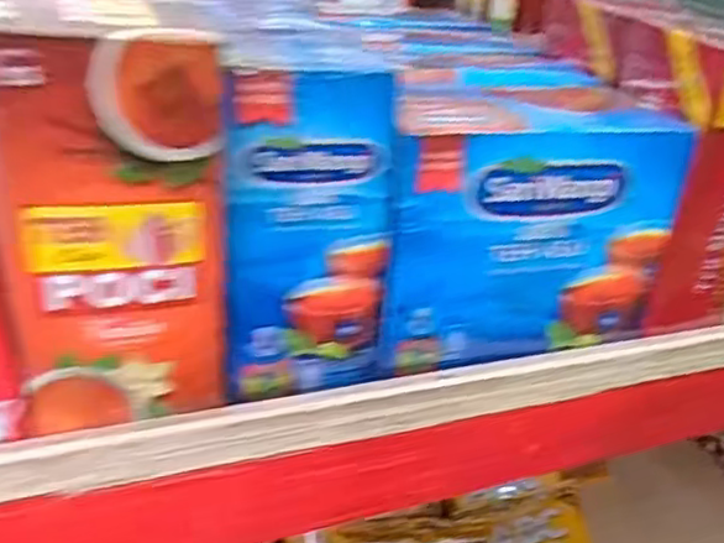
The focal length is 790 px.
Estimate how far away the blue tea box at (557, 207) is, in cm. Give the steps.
Endpoints: (392, 219), (674, 219)
Real span ≈ 12.5 cm
Apparent span = 674 - 392 = 282 px
Distance from the camera = focal length × real span / apparent span = 790 × 12.5 / 282 = 35.0 cm
